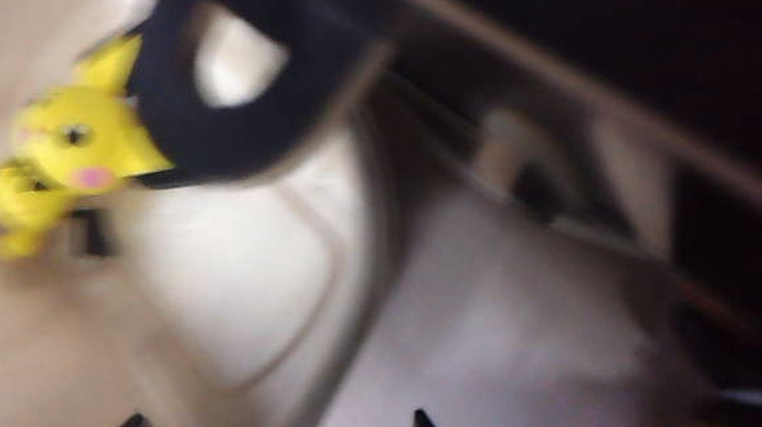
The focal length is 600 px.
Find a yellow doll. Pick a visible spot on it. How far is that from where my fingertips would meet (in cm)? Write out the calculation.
Where the fingertips would meet: at (286, 422), depth ~ 9.6 cm
Yellow doll: at (79, 139), depth ~ 16.8 cm
Forward = object depth - fingertip depth = 16.8 - 9.6 = 7.2 cm
Right of the fingertips ~ -6.4 cm
Down from the fingertips ~ -5.0 cm
Total distance = sqrt(forward**2 + right**2 + down**2) = sqrt(7.2**2 + (-6.4)**2 + (-5.0)**2) = 10.9 cm
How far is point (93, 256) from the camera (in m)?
0.185
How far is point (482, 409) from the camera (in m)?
0.128
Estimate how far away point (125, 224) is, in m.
0.182
